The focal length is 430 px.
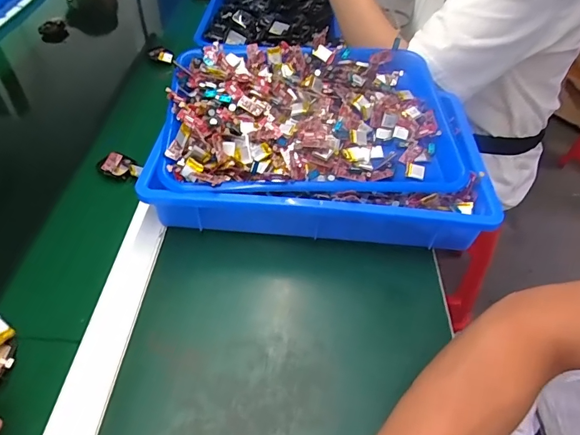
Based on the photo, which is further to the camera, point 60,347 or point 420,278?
point 420,278

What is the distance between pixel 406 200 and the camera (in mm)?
452

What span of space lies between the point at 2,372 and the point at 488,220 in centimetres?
45.7

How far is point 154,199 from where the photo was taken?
0.425 metres

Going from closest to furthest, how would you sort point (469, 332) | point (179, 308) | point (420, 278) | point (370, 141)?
point (469, 332)
point (179, 308)
point (420, 278)
point (370, 141)

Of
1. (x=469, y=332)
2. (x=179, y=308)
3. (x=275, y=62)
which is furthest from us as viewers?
(x=275, y=62)

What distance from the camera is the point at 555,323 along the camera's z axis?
335 millimetres

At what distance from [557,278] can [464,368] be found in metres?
1.419

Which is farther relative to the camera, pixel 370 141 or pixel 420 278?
pixel 370 141

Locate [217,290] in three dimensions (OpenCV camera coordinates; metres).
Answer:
(-0.072, 0.072, 0.423)

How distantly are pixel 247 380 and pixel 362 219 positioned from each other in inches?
7.34

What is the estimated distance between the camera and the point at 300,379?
1.195 feet

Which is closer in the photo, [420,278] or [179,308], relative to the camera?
[179,308]

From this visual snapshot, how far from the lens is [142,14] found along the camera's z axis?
4.967ft

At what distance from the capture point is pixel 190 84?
0.521 meters

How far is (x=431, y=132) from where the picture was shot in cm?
50.8

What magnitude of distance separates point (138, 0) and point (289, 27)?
97.8cm

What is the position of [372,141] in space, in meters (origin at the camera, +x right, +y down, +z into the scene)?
(0.098, -0.090, 0.504)

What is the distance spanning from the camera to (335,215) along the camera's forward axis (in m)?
0.426

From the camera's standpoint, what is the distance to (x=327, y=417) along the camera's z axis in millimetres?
344

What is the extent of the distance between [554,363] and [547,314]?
3.8cm

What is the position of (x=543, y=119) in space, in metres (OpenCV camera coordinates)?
(0.455, -0.176, 0.765)

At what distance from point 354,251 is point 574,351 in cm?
21.4
